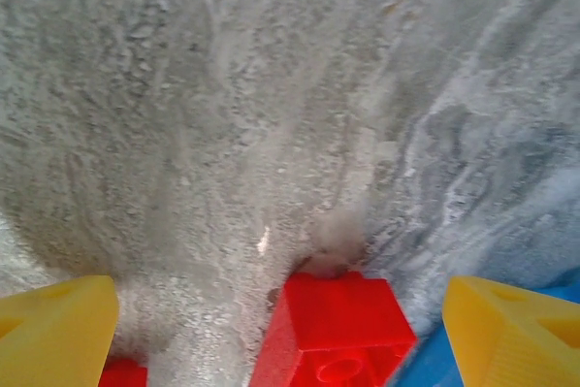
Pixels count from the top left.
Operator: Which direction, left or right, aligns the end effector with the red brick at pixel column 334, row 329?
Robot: right
